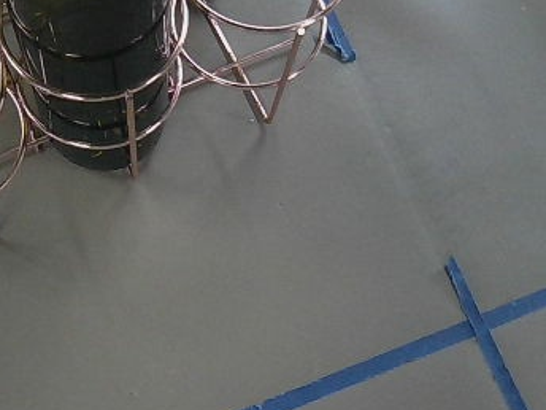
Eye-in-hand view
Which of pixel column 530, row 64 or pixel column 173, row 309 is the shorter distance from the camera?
Pixel column 173, row 309.

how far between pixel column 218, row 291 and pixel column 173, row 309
Approximately 2.7 cm.

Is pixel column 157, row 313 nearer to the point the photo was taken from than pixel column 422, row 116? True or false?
True.

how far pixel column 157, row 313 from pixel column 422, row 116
Approximately 20.4 cm.

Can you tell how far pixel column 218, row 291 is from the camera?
Approximately 41.4 cm.

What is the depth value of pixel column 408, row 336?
Approximately 42.5 cm.

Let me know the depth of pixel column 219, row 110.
Approximately 44.8 cm.

